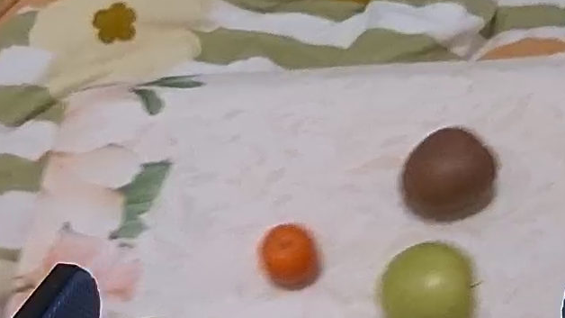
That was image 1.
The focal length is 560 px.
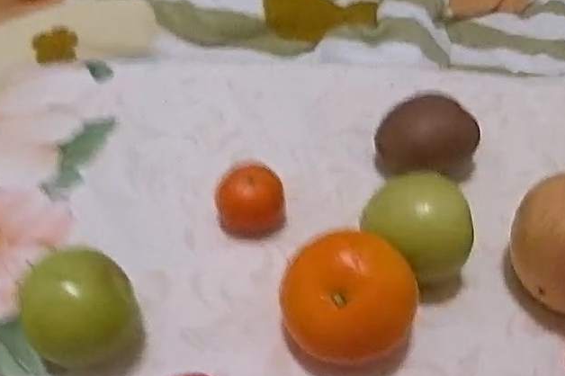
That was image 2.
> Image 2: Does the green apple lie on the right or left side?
right
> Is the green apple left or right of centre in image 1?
right
